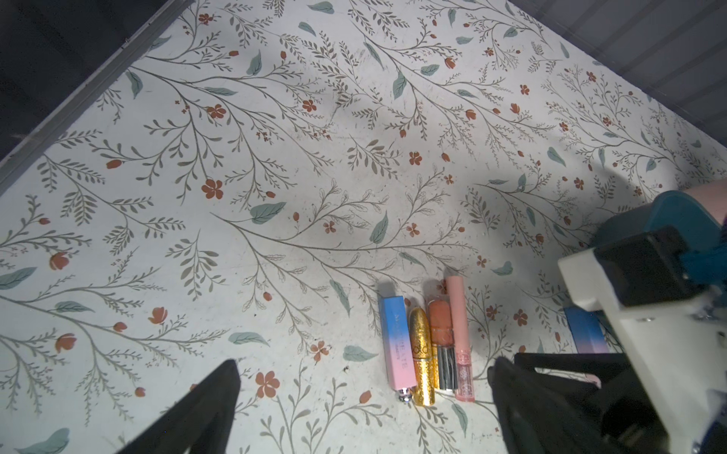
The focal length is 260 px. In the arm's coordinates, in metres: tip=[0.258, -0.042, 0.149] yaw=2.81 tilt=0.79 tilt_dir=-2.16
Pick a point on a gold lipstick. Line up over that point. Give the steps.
Gold lipstick: at (422, 398)
Where the gripper would land: (324, 335)
Error right in the image ≈ 0.083 m
Error up in the image ≈ -0.048 m
Image right, in the arm's axes = (cos(yaw), sin(yaw)) = (cos(2.81), sin(2.81)) = (-0.946, 0.326)
Image up, in the arm's axes = (-sin(yaw), cos(yaw)) = (-0.326, -0.946)
Move = error right * image right + error up * image up = 0.083 * (-0.946, 0.326) + (-0.048) * (-0.326, -0.946) = (-0.063, 0.072) m
New position = tip + move = (0.258, -0.042) + (-0.063, 0.072) = (0.195, 0.030) m
Distance to move = sqrt((-0.063)^2 + 0.072^2) = 0.096 m
Already lined up (within 0.02 m)? 0.096 >= 0.02, so no
